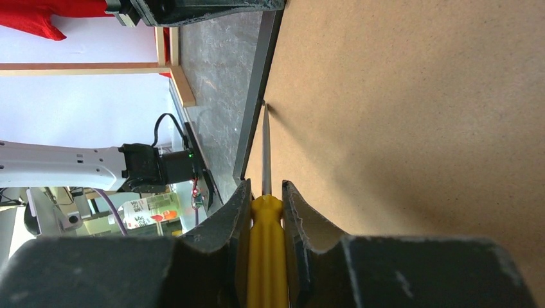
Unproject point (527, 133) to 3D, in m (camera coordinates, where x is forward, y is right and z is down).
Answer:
(0.076, 0.070, -0.006)

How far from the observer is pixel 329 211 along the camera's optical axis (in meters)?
0.17

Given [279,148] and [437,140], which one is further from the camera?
[279,148]

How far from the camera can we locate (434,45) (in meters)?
0.09

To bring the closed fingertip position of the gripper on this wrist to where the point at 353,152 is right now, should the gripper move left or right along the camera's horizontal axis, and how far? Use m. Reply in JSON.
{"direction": "right", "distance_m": 0.043}

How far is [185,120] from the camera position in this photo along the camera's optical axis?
2.092 ft

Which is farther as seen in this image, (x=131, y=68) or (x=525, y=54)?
(x=131, y=68)

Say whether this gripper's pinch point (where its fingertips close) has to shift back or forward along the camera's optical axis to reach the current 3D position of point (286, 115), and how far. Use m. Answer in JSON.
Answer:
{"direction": "forward", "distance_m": 0.041}

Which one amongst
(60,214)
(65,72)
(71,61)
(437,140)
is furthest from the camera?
(60,214)

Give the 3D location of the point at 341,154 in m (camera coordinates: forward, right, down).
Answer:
(0.147, 0.037, 0.000)

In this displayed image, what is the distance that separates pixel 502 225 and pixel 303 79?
118mm

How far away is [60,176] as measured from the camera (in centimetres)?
40.1

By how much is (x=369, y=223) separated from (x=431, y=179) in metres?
0.04

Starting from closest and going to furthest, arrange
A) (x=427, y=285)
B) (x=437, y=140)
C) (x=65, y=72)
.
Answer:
(x=427, y=285) < (x=437, y=140) < (x=65, y=72)

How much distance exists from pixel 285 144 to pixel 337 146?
5.7cm

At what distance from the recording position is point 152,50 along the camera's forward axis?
2.236ft

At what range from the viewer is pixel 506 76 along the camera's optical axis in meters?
0.08

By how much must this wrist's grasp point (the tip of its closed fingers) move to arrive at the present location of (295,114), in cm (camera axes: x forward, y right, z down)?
(3.0, 1.8, -4.3)

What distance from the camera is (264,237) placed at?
11.0 cm

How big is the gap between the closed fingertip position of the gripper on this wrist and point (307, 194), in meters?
0.04

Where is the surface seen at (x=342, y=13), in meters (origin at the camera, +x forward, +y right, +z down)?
(0.129, 0.033, -0.066)

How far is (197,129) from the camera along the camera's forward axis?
53.6 centimetres

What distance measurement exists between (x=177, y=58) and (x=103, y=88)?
0.26 m

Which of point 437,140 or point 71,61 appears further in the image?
point 71,61

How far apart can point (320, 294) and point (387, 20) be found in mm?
105

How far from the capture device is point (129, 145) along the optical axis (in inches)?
19.08

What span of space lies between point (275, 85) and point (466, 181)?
0.14 meters
